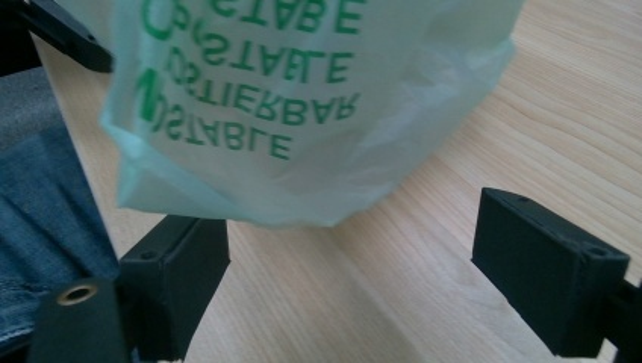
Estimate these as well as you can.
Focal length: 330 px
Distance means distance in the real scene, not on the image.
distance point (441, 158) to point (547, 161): 5.7 cm
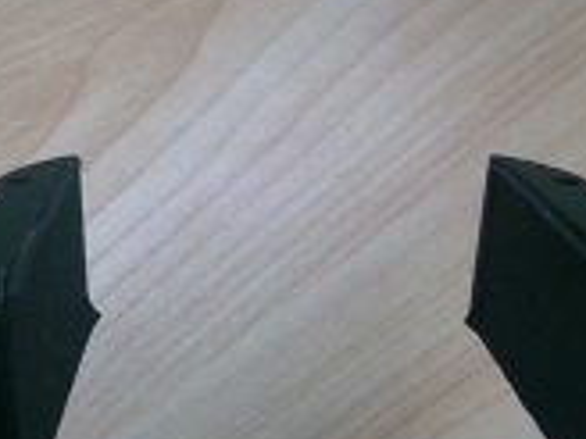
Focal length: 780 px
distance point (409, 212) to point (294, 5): 6.8 cm
